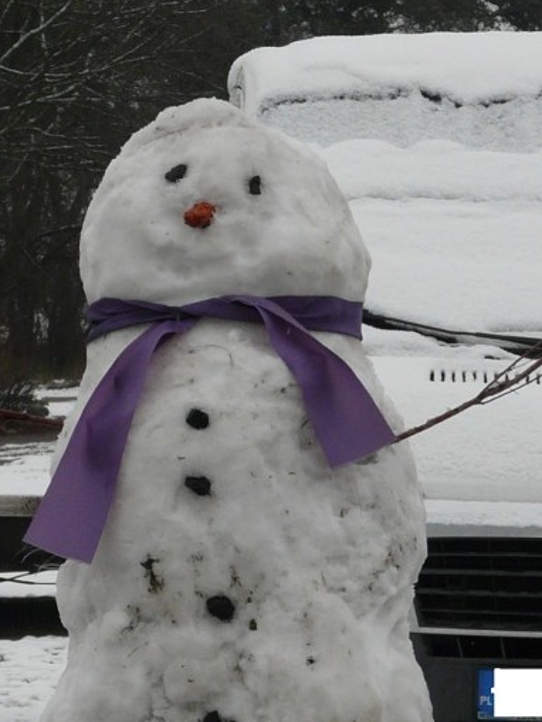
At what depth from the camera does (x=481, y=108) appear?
7.58m

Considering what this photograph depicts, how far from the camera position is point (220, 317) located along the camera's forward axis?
10.3 feet

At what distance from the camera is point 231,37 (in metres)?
28.2

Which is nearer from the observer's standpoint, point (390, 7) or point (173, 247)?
point (173, 247)

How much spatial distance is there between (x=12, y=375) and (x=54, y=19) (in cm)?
491

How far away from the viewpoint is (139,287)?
3.18 m

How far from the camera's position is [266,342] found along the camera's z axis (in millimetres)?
3138

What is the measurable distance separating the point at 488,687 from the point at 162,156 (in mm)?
3185

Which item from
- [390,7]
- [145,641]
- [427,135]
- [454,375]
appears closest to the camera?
[145,641]

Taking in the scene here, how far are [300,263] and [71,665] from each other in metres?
0.71

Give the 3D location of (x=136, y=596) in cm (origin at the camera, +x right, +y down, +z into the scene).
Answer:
(-20, 35, 300)

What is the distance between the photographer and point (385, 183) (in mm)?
7230

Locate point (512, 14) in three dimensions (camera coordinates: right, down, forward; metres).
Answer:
(4.89, -6.98, 41.80)

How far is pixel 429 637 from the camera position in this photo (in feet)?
20.0

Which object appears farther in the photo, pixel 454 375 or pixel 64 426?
pixel 454 375

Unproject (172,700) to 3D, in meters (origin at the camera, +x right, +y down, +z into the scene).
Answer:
(-0.14, 0.49, 2.95)

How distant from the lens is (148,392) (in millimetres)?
3102

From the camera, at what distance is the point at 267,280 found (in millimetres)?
3164

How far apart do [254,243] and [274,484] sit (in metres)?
0.39

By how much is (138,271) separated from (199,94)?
81.7 feet

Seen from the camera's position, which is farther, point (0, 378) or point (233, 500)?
point (0, 378)

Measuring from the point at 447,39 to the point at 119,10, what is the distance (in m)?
18.4

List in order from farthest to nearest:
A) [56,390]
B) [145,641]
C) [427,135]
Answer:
[56,390]
[427,135]
[145,641]
